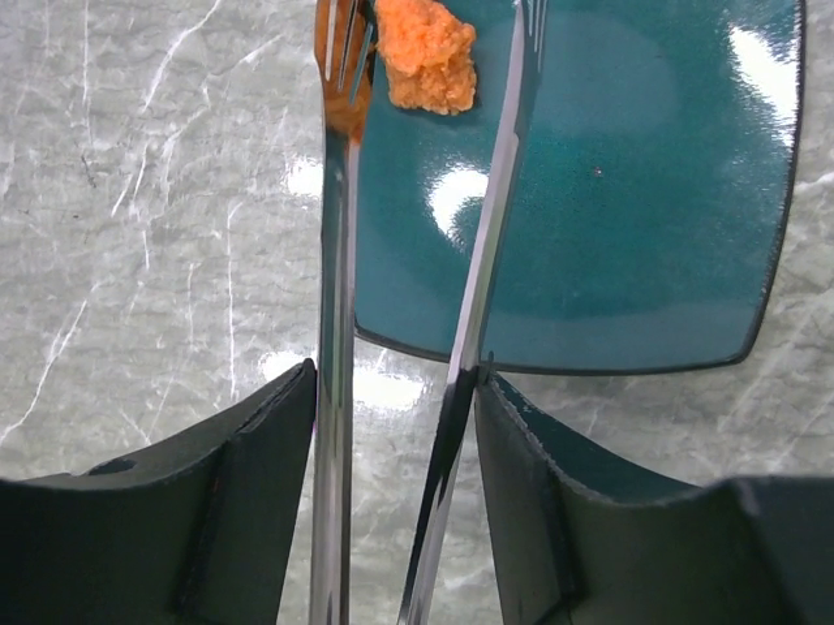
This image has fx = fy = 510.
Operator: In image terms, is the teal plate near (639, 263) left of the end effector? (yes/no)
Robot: no
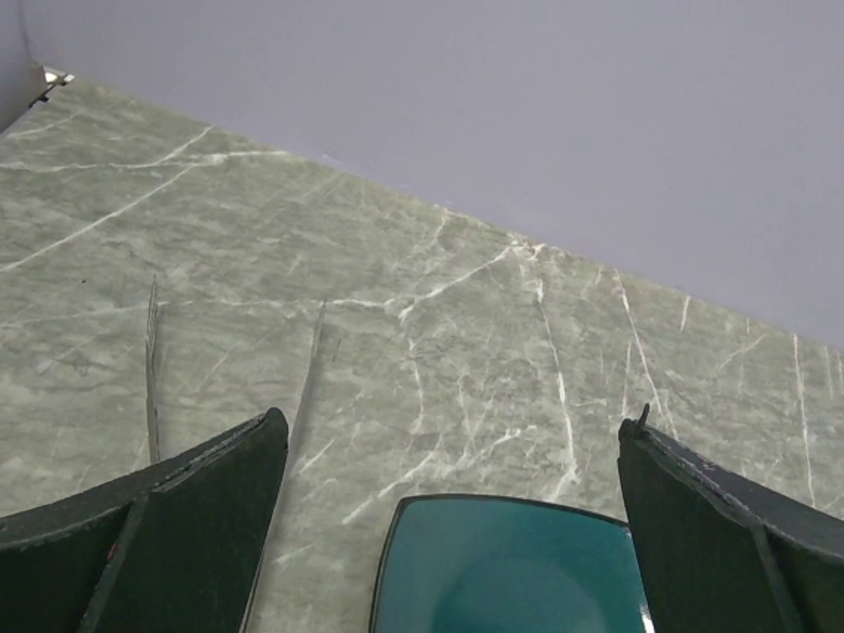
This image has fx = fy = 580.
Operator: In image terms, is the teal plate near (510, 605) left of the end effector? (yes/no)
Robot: no
